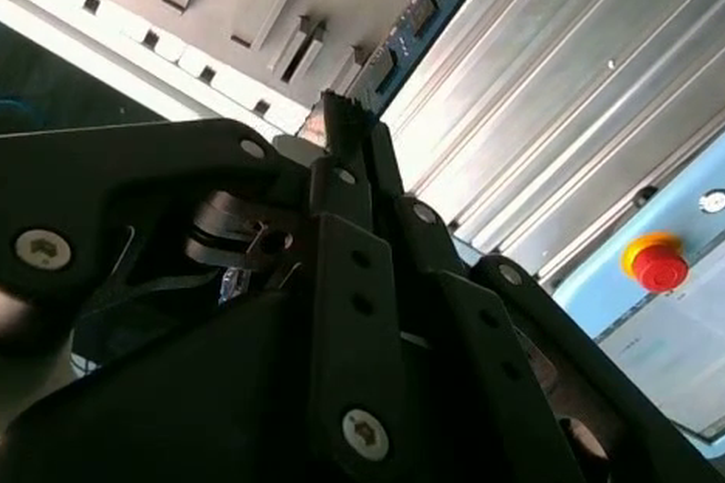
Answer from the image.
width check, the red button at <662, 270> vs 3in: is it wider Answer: No.
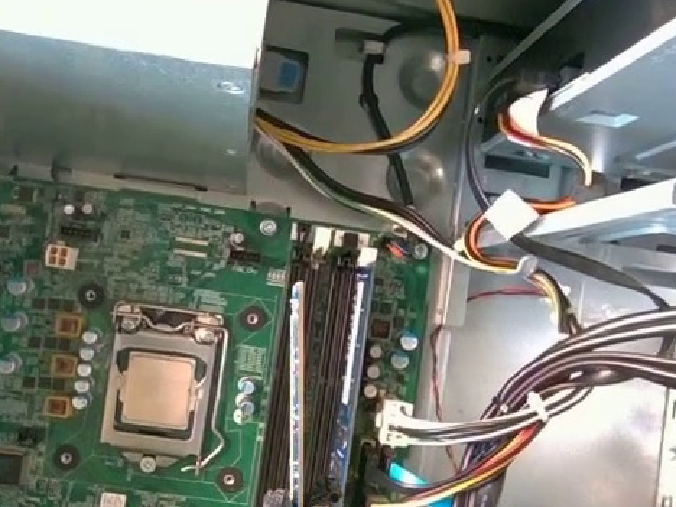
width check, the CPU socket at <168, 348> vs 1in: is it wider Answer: Yes.
